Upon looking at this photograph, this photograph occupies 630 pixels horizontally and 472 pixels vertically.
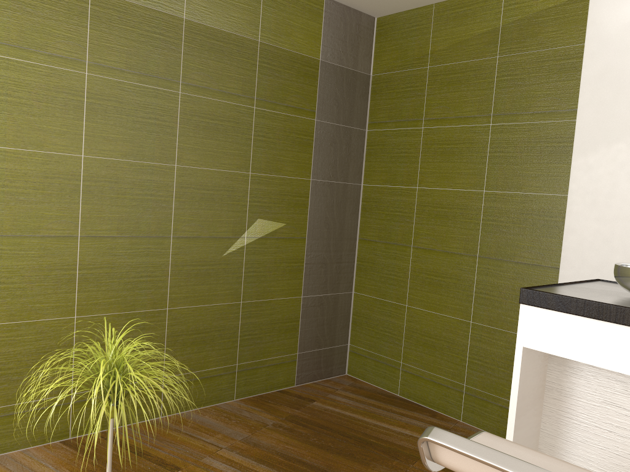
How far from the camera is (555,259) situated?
309 cm

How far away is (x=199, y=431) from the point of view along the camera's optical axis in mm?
3111

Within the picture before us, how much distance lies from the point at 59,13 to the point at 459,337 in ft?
9.62

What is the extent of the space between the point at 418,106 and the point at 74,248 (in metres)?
2.40

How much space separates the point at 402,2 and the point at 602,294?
2642 millimetres

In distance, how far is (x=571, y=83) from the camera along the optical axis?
3034mm

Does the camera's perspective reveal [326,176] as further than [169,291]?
Yes

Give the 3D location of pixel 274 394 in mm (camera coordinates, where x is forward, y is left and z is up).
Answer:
(3756, 277, -1095)

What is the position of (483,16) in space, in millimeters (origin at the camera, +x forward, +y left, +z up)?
(3441, -1061, 1383)

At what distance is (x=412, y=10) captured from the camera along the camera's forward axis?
3853 millimetres

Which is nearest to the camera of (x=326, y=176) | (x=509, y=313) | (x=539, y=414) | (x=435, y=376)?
(x=539, y=414)

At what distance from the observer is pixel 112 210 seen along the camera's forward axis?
292cm

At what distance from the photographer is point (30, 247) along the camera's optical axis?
2668mm

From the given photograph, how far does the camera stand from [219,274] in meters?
3.41

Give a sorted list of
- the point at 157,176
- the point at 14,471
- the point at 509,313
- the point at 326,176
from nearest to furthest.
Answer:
the point at 14,471 < the point at 157,176 < the point at 509,313 < the point at 326,176

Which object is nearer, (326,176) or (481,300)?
(481,300)

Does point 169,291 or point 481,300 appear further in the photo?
point 481,300

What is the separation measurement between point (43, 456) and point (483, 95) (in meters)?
3.19

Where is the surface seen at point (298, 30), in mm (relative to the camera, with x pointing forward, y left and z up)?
(3622, 112, 1366)

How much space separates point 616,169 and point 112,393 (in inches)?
104

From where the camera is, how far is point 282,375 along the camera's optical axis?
3859mm

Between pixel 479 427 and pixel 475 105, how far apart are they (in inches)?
80.3

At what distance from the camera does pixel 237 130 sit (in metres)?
3.39
